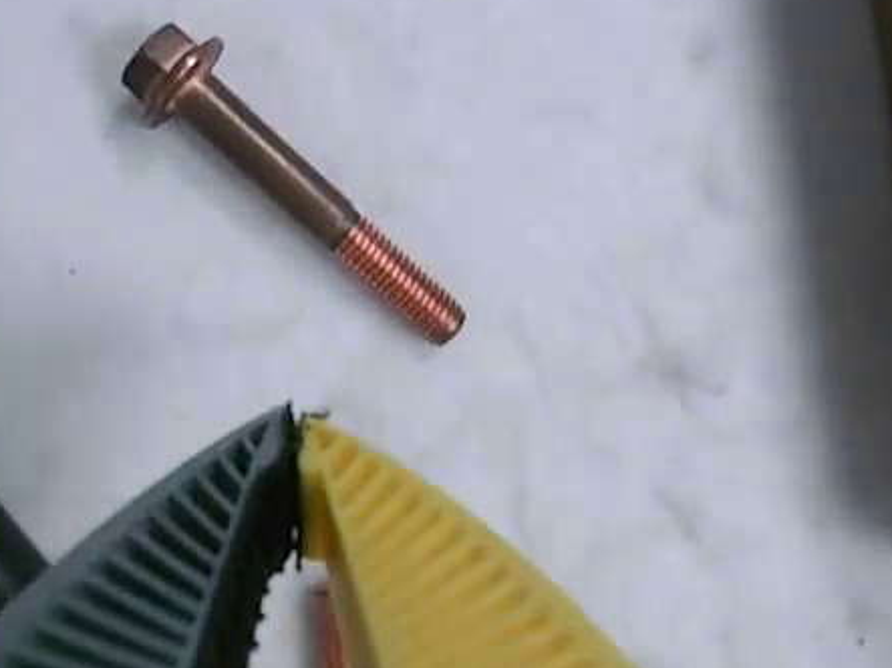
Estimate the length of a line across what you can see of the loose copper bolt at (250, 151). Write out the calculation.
Actual size ≈ 7.1 cm
Edge pixels: (147, 37), (410, 328)
Apparent size = √((410 - 147)² + (328 - 37)²) = 392 px
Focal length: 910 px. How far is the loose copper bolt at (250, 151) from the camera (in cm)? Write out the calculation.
Distance = focal length × actual size / apparent size = 910 × 7.1 / 392 = 16.5 cm
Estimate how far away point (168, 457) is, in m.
0.171
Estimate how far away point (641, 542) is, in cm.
17.9
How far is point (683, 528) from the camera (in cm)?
17.9
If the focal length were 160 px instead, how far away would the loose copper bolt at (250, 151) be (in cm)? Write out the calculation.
Distance = focal length × actual size / apparent size = 160 × 7.1 / 392 = 2.9 cm
